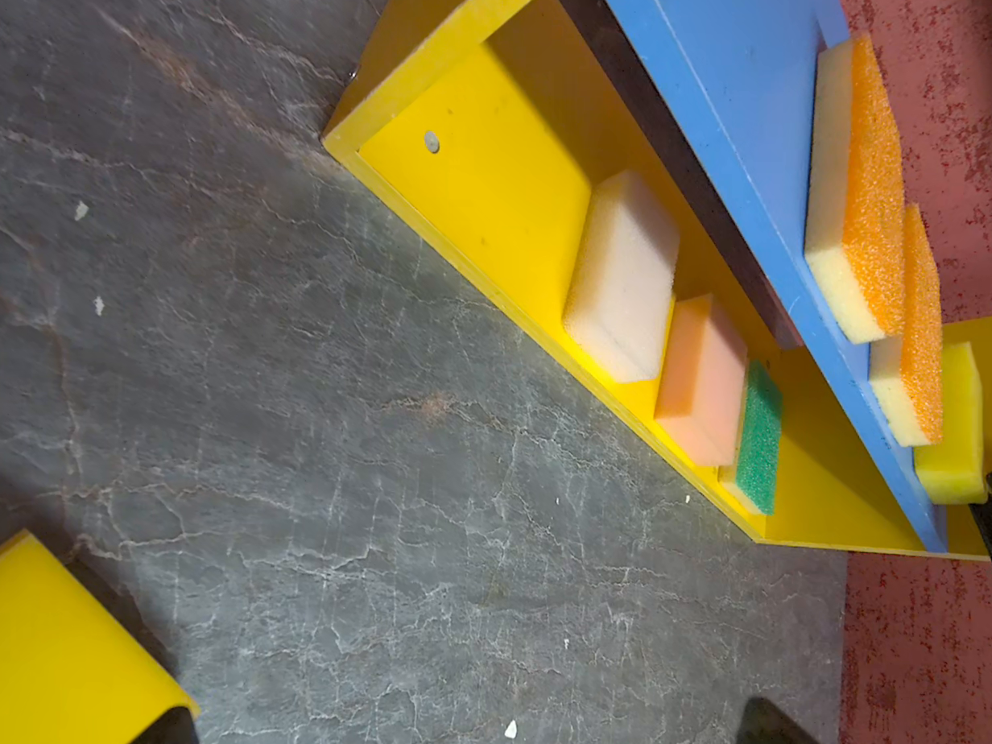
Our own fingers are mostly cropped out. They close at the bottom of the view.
- After going 30 cm forward, am I still short of the blue shelf board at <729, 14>?
= Nope.
- What lateral correction lines the TCP up with the blue shelf board (centimeters)? Digits only. Use signs: + is left.
= -9.2
- What vertical jog, in the tool frame, puts the fingertips in line with the blue shelf board (centimeters)? Digits only. Positive means up.
= +12.1
- Please estimate the fingertips' distance from the green sponge at <750, 474>. I need it in centimeters. Digits only.
= 44.2
- Left or right of the gripper: the orange sponge at <906, 360>?
= right
